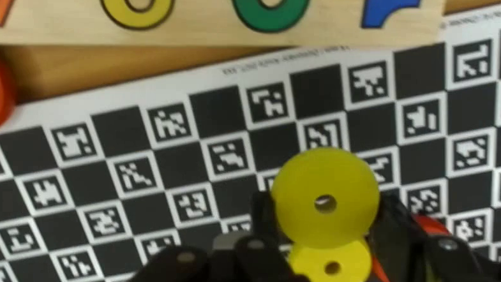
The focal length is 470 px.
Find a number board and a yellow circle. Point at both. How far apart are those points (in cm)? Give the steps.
Number board: at (205, 2), depth ≈ 15.7 cm
Yellow circle: at (323, 180), depth ≈ 15.4 cm
Offset across the image ≈ 7.1 cm
Depth offset = 15.7 − 15.4 = 0.3 cm
Straight-line distance = √(offset across the image² + depth offset²) = √(7.1² + 0.3²) = 7.1 cm
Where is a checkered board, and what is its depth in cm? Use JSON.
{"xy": [160, 155], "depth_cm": 19.3}
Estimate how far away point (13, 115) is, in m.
0.184
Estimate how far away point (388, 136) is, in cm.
19.2
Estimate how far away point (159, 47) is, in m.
0.179
